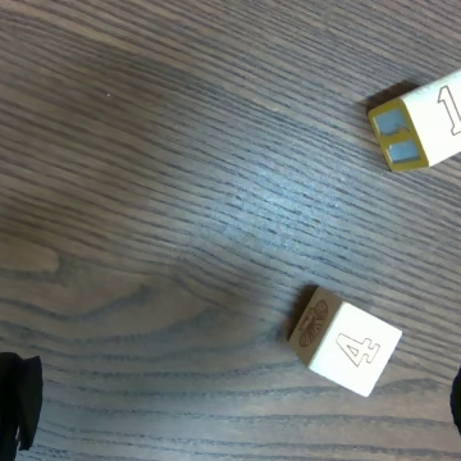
From the viewpoint of this photo, the pale block at (345, 341) is 0.163 m away.
The physical width of the pale block at (345, 341) comes out to 0.039 m.
